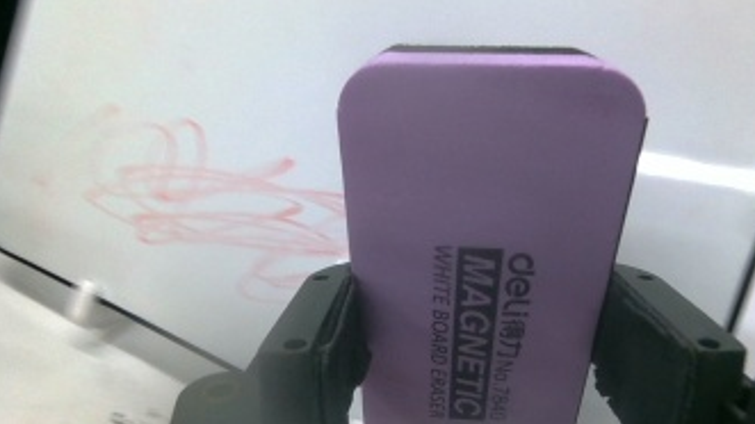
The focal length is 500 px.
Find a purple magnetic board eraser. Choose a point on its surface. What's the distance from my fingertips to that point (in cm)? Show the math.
Where the fingertips would meet: pixel (471, 297), depth ~ 11.2 cm
Purple magnetic board eraser: pixel (491, 133), depth ~ 7.9 cm
Forward = object depth - fingertip depth = 7.9 - 11.2 = -3.3 cm
Right of the fingertips ~ 0.1 cm
Down from the fingertips ~ -2.8 cm
Distance = sqrt(forward**2 + right**2 + down**2) = sqrt((-3.3)**2 + 0.1**2 + (-2.8)**2) = 4.3 cm
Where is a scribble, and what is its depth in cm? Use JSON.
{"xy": [192, 204], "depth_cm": 23.3}
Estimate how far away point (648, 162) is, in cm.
16.5
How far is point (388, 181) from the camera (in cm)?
8.3
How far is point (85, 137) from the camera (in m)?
0.262
